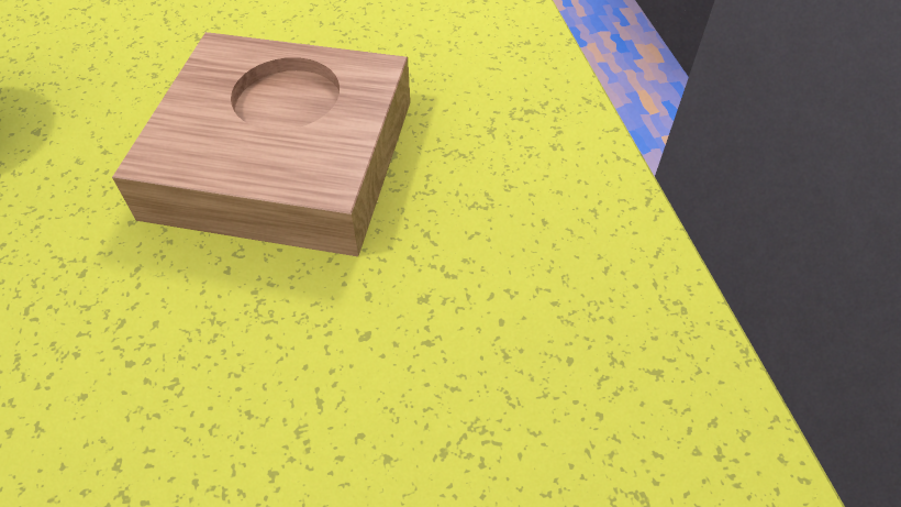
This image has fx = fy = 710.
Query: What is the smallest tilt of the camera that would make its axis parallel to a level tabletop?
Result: 54°.
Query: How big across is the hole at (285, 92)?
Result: 4.7 centimeters.
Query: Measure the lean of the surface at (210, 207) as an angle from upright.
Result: 0°.
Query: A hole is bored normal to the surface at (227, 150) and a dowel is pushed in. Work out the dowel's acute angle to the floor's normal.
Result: 0°.
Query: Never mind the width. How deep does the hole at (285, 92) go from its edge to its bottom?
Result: 0.7 centimeters.
